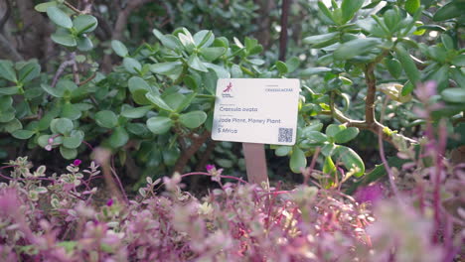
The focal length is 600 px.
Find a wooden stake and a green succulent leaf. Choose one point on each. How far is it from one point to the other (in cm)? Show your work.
Wooden stake: pixel (255, 163), depth: about 97.4 cm
Green succulent leaf: pixel (355, 48), depth: about 79.6 cm
Gap in the image plane: about 20.5 cm
Depth gap = 97.4 - 79.6 = 17.8 cm
Straight-line distance = sqrt(gap in the image plane^2 + depth gap^2) = sqrt(20.5^2 + 17.8^2) = 27.1 cm
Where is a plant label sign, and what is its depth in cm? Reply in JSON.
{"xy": [256, 110], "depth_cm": 96.4}
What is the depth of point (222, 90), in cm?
98.6
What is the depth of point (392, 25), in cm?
80.5
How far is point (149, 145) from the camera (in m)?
1.102
